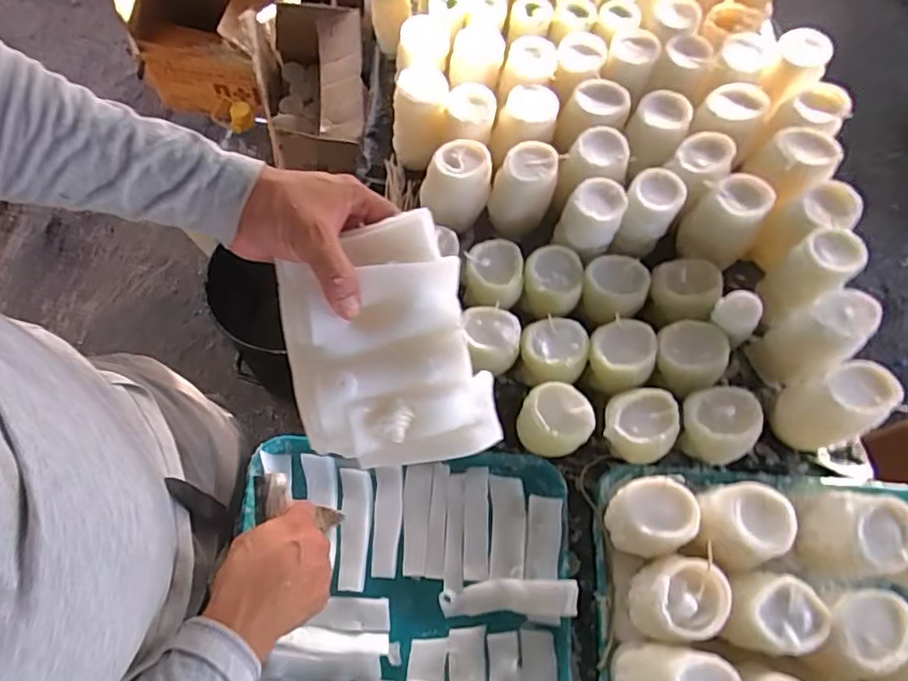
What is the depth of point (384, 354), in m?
0.393
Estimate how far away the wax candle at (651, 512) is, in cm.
55.0
